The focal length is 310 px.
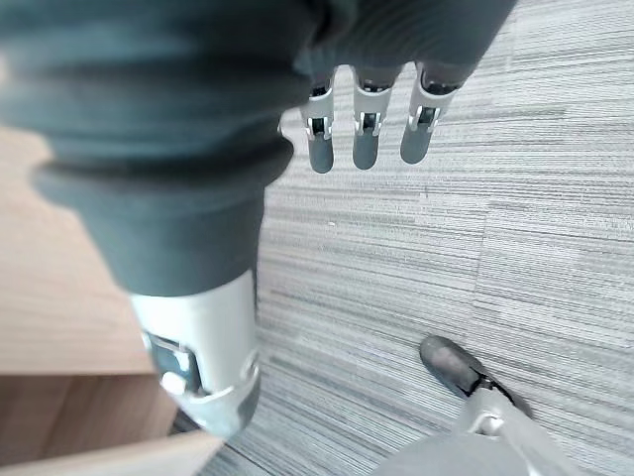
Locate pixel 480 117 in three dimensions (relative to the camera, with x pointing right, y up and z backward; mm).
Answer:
(330, 250, -580)

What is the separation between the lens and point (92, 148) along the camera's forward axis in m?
0.05

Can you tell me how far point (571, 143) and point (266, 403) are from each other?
712 mm

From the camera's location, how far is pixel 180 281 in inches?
2.59

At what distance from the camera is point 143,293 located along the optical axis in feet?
0.22

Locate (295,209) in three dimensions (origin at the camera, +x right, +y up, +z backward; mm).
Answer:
(-15, 102, -730)

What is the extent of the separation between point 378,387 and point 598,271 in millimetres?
373

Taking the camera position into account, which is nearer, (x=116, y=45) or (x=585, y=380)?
(x=116, y=45)

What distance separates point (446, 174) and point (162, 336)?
613 mm

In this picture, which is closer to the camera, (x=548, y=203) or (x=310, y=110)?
(x=310, y=110)

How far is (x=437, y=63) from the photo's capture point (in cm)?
8.3

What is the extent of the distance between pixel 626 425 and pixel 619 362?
0.08 metres

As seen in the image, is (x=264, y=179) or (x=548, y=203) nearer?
(x=264, y=179)

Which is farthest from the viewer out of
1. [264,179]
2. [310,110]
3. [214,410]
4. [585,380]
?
[585,380]

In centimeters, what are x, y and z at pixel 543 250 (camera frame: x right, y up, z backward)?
(37.6, 0.4, -48.8)

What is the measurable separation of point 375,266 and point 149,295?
1.836 ft

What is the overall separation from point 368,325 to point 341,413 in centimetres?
16.3

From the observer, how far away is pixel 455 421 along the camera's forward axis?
48.1 centimetres

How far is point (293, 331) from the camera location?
2.113 ft

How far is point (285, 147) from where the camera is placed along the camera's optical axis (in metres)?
0.06

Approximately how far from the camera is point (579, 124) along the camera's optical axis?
1.655 feet

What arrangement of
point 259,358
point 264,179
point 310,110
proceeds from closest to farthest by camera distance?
1. point 264,179
2. point 310,110
3. point 259,358

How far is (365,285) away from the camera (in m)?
0.60
